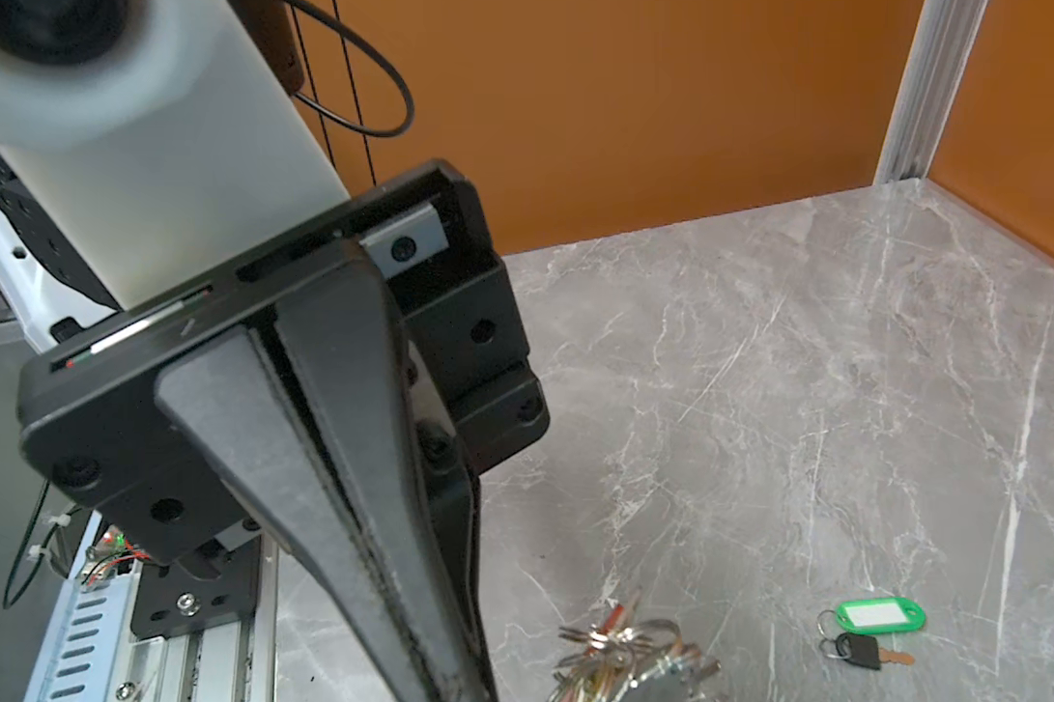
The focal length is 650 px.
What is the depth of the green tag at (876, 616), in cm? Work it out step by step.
Real size ≈ 5.0 cm
Opposite edges: (836, 620), (924, 612)
Size in the image = √((924 − 836)² + (620 − 612)²) = 88 px
Distance = focal length × real size ÷ size in the image = 650 × 5.0 ÷ 88 = 36.9 cm
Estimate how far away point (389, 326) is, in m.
0.120
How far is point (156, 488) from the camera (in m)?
0.139
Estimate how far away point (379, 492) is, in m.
0.107
